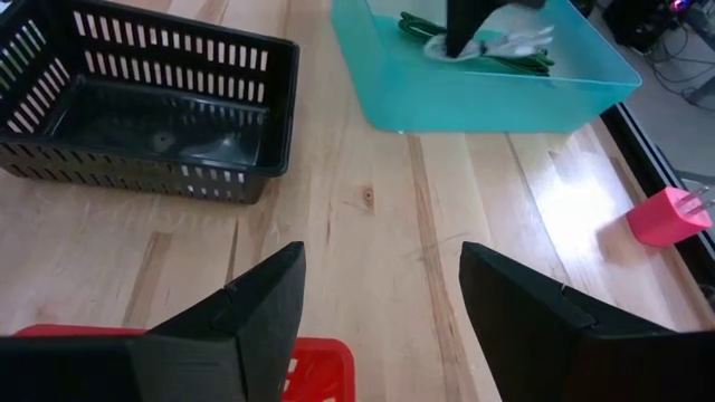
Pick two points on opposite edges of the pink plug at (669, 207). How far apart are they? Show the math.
True span ≈ 4.2 cm
Opposite edges: (661, 190), (684, 238)
Span in pixels = √((684 − 661)² + (238 − 190)²) = 53 px
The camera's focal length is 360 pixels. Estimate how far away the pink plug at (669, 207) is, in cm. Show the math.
Depth = focal length × true span ÷ span in pixels = 360 × 4.2 ÷ 53 = 28.5 cm
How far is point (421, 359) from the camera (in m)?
0.202
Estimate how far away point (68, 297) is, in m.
0.174
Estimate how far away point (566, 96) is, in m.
0.307
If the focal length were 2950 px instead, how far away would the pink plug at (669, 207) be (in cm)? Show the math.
Depth = focal length × true span ÷ span in pixels = 2950 × 4.2 ÷ 53 = 233.8 cm
